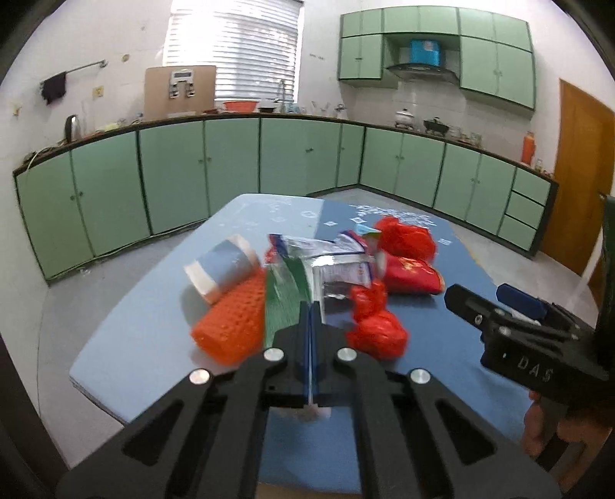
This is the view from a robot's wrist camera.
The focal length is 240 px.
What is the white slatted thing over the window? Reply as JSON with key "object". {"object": "window blinds"}
Tell me the distance from the viewpoint to the surface at x=481, y=347. Tell me briefly. It's about 20.3 cm away.
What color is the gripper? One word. Black
How far is the surface at x=292, y=389 from where the picture was taken? Tell me briefly. 6.6 cm or so.
Estimate how far from the lens the surface at x=338, y=67 is. Tell me briefly. 233.0 cm, roughly.
Depth of the spot seen at x=284, y=299 from the viewer? Tell me briefly. I'd estimate 16.4 cm.
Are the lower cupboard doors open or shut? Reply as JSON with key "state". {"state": "shut"}
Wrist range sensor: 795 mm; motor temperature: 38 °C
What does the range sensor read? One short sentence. The wrist range sensor reads 795 mm.
